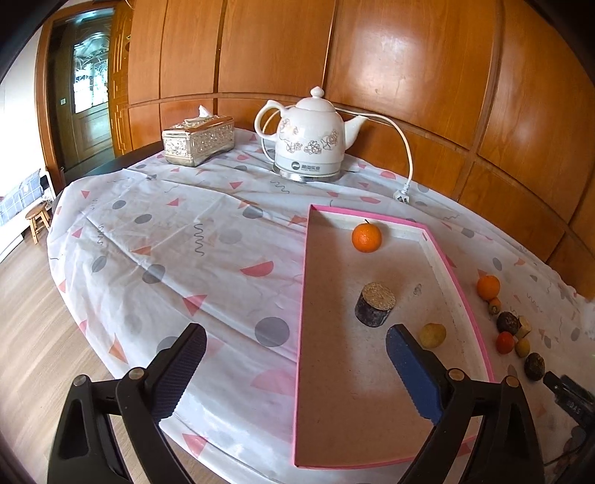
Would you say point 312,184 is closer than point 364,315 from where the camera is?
No

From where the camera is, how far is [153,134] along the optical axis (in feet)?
2.71

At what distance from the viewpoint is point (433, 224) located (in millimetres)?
356

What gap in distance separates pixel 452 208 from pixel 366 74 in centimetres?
37.6

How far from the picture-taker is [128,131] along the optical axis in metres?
0.91

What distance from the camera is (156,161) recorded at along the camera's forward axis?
506mm

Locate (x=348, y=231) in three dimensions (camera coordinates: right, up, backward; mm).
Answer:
(76, 40, -321)

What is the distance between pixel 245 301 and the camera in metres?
0.22

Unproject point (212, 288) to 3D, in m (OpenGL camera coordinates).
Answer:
(-0.085, -0.030, -0.224)

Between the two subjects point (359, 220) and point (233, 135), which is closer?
point (359, 220)

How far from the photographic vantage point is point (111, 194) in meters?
0.36

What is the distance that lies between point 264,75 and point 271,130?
6.93 inches

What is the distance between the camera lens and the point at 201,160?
48.8 centimetres

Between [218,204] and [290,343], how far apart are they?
25.1 centimetres

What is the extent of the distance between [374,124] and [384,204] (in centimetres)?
24.5

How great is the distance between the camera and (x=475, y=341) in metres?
0.17

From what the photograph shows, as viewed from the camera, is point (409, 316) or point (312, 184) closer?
point (409, 316)

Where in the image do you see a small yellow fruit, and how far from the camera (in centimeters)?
(432, 335), 18.1 centimeters

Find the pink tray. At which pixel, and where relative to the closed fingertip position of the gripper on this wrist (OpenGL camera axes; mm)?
(434, 295), offset (175, -10, -117)
